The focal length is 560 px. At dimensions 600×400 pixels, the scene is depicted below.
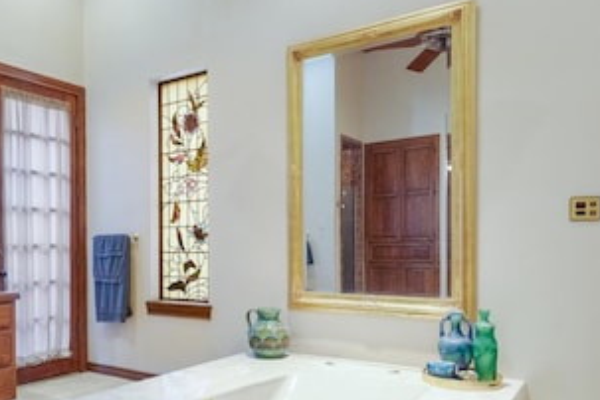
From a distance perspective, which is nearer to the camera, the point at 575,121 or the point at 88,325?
the point at 575,121

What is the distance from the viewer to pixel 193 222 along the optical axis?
3.86 metres

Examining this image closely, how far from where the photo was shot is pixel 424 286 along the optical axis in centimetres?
306

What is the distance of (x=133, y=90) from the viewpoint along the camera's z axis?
4.08 m

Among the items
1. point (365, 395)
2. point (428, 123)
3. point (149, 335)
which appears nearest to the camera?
point (365, 395)

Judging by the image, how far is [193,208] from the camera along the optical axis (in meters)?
3.87

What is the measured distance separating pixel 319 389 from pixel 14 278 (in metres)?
2.39

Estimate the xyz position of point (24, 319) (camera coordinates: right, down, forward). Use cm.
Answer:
(-202, 88, 374)

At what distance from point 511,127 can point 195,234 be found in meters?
2.04

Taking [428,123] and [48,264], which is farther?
[48,264]

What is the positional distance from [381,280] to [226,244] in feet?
3.40

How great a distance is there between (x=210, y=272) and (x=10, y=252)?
1465 mm

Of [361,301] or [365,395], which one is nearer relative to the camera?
[365,395]

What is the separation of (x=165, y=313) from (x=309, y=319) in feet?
3.76

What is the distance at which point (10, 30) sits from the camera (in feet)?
12.4

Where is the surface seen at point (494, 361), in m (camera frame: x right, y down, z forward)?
(0.87, 0.75, 2.68)

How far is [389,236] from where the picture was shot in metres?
3.17

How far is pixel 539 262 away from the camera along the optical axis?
282cm

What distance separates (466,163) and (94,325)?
2925 millimetres

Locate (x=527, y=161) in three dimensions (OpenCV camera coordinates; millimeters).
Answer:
(1032, -161, 2867)

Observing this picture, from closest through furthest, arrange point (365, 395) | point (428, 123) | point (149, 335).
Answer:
point (365, 395)
point (428, 123)
point (149, 335)

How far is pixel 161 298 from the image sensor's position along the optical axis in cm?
394

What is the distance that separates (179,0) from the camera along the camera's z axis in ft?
12.9
